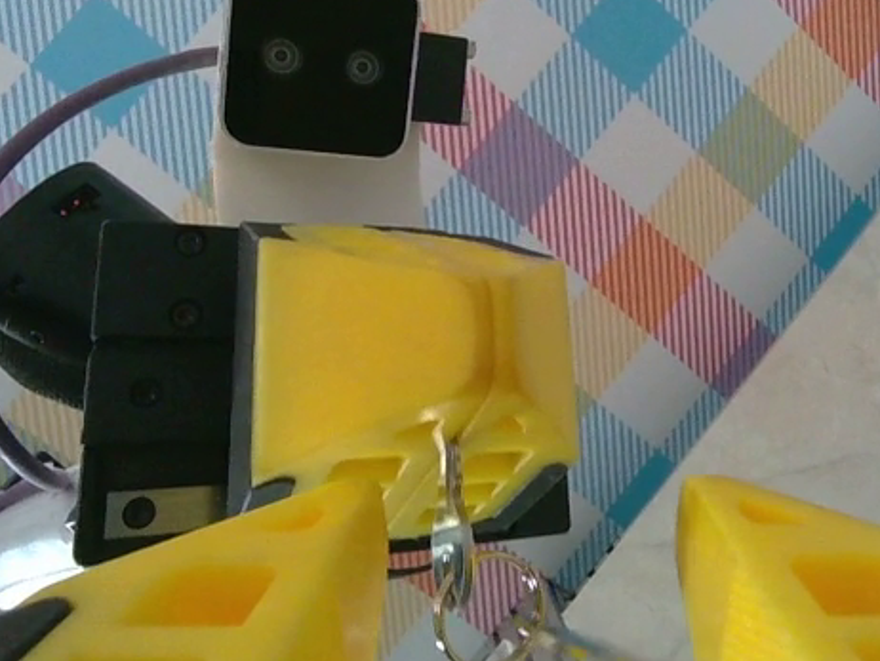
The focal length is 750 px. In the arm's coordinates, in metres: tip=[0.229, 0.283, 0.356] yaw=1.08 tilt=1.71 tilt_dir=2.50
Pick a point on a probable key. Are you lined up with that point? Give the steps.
Probable key: at (452, 526)
Going straight down, the gripper lands at: (528, 515)
Error right in the picture ≈ -0.011 m
Error up in the picture ≈ 0.006 m
Picture right, in the arm's axes = (cos(yaw), sin(yaw)) = (cos(1.08), sin(1.08)) = (0.471, 0.882)
Picture up, in the arm's axes = (-sin(yaw), cos(yaw)) = (-0.882, 0.471)
Move = error right * picture right + error up * picture up = -0.011 * (0.471, 0.882) + 0.006 * (-0.882, 0.471) = (-0.010, -0.007) m
Goal = tip + move = (0.229, 0.283) + (-0.010, -0.007) = (0.219, 0.276) m
Distance to move = sqrt((-0.010)^2 + (-0.007)^2) = 0.012 m
Lined up (within 0.02 m)? 0.012 < 0.02, so yes
